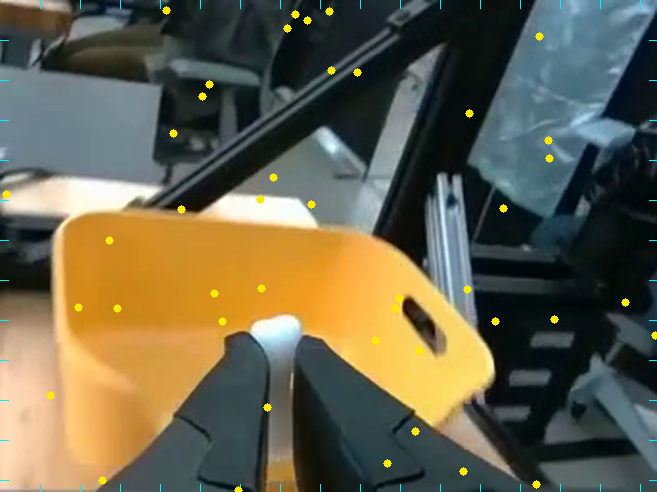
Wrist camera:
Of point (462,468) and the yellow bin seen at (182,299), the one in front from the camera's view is point (462,468).
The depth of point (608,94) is 208.0 centimeters.
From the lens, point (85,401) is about 24.1 centimeters away.
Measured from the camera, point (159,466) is 6.0 centimeters away.
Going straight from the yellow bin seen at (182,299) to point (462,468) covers 31.4 centimeters.
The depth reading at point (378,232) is 47.0 centimeters.
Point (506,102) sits 241.6 centimeters from the camera.
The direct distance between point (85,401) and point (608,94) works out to 213.2 centimeters.
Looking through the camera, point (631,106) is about 209.6 centimeters away.
